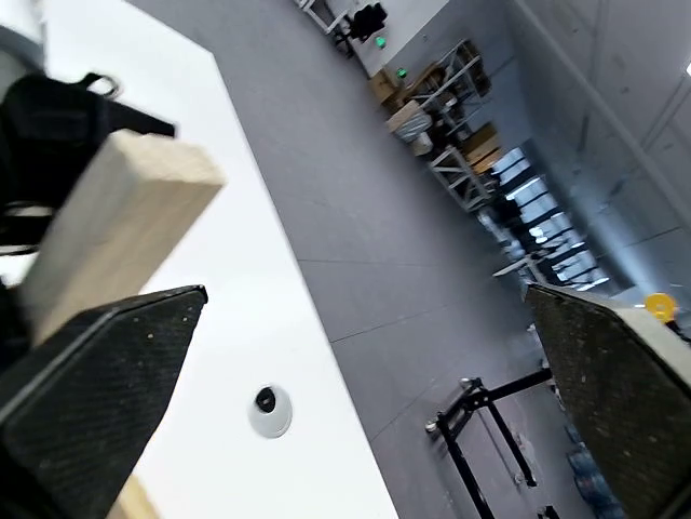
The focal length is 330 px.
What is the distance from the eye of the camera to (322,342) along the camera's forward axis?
0.483m

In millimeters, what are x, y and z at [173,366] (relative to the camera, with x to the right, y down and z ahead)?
(-46, 22, 81)

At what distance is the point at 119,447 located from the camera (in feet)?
0.205

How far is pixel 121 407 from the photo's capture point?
63mm

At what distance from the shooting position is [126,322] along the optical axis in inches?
2.53

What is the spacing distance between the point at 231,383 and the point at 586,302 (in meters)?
0.346

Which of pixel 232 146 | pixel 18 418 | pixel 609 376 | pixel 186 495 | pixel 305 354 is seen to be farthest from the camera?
pixel 232 146

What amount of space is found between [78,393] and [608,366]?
0.097 meters

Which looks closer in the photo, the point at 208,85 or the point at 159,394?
the point at 159,394

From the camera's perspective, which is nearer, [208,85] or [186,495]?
[186,495]

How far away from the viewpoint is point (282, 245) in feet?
1.734

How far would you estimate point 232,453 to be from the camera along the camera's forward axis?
311mm

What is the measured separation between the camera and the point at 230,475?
300 mm

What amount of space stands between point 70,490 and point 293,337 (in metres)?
0.397

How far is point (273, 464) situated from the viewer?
1.102ft

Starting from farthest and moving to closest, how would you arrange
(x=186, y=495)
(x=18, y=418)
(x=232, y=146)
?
(x=232, y=146) > (x=186, y=495) > (x=18, y=418)

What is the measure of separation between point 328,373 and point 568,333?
41.1 centimetres

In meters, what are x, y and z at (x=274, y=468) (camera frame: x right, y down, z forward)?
(-0.084, 0.196, 0.334)

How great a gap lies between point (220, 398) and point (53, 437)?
0.311 meters

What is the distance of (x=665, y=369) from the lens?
0.177ft

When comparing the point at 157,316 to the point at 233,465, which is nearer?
the point at 157,316

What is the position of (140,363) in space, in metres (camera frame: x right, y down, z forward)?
(-0.045, 0.018, 0.069)

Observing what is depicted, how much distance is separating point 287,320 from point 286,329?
0.014 metres
